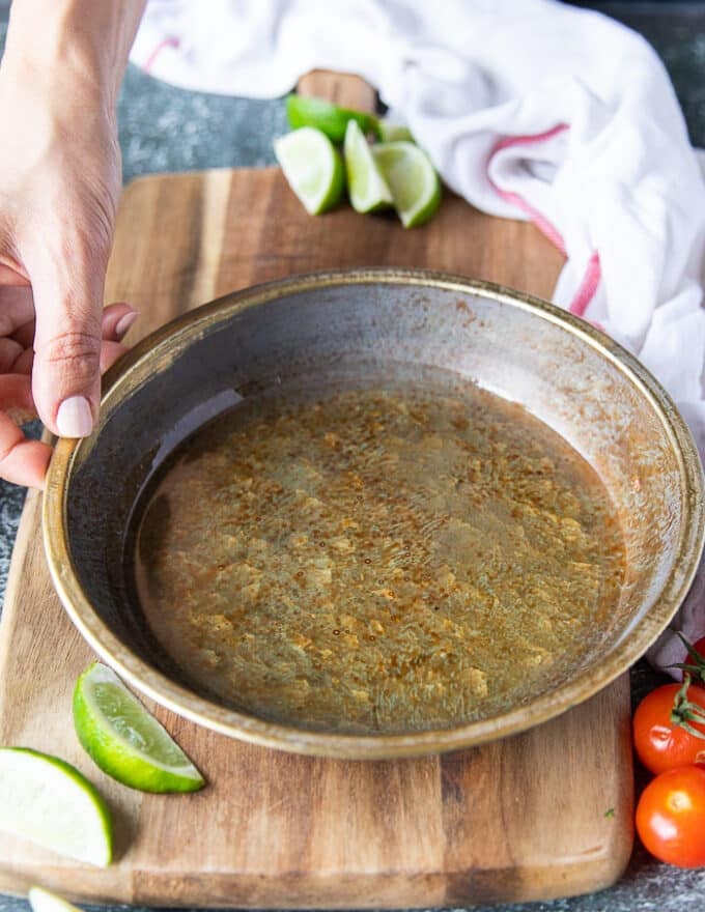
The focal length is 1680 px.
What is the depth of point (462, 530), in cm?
61.4
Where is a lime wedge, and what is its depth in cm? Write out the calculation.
Position in the image: (128, 736)
Opposite edges: (76, 682), (180, 791)
Size in the image = sqrt((180 - 76)^2 + (791 - 682)^2) = 151 px
Actual size ≈ 5.0 cm
Depth = focal length * actual size / size in the image = 1680 * 5.0 / 151 = 55.6 cm
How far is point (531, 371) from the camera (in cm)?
66.0
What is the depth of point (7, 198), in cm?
60.0
